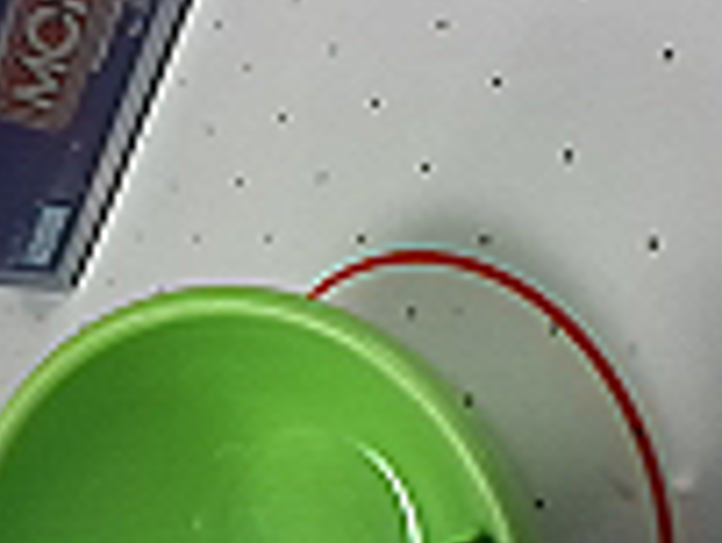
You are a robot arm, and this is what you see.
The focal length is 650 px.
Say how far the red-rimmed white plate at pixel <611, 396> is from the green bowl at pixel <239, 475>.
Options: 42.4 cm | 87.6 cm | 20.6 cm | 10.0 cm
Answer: 10.0 cm
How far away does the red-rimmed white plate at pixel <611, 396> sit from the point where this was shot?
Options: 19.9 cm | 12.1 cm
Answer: 12.1 cm
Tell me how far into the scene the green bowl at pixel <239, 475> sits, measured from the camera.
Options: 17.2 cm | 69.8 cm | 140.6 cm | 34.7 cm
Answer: 17.2 cm
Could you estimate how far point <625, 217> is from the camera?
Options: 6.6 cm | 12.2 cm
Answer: 12.2 cm
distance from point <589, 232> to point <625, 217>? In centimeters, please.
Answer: 0.8 cm
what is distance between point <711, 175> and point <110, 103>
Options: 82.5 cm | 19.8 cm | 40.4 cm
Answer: 19.8 cm
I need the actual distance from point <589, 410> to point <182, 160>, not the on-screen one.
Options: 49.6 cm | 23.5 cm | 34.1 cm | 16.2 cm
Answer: 16.2 cm
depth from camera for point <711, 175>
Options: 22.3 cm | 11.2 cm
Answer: 11.2 cm
